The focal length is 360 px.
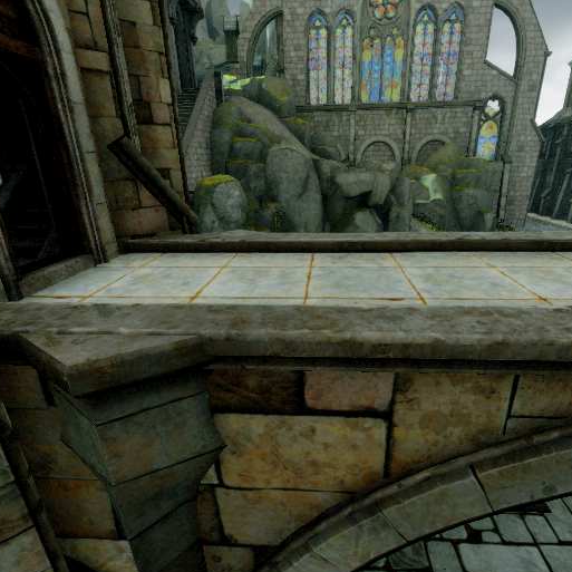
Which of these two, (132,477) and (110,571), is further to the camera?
(110,571)

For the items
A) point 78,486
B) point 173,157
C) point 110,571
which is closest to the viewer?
point 78,486

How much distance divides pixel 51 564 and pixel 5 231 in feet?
11.5

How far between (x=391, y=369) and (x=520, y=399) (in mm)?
1114

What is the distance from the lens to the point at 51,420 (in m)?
3.39

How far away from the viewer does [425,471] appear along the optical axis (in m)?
3.00

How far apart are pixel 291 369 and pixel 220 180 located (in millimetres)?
16735

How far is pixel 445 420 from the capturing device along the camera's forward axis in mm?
2922

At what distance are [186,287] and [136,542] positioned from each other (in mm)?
2690

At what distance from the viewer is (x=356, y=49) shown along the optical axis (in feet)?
100

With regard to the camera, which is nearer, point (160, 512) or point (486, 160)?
point (160, 512)

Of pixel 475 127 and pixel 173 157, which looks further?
pixel 475 127

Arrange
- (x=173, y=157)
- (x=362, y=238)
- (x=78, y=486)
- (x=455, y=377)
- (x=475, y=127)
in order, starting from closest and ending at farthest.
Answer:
(x=455, y=377) < (x=78, y=486) < (x=362, y=238) < (x=173, y=157) < (x=475, y=127)

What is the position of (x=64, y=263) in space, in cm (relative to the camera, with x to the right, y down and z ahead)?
(-303, -29, 508)

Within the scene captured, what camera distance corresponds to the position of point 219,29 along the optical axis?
60.4m

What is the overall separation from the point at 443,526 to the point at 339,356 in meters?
2.04

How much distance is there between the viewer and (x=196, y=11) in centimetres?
2679

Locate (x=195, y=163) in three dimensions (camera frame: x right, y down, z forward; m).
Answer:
(-5.28, -7.22, 21.84)

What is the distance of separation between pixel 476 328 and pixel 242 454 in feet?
7.64

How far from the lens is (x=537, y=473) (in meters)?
2.83

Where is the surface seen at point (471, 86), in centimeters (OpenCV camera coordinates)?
(1586, -1694, 3047)

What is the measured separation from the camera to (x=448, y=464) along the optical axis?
9.62 ft

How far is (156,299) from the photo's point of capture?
421 cm
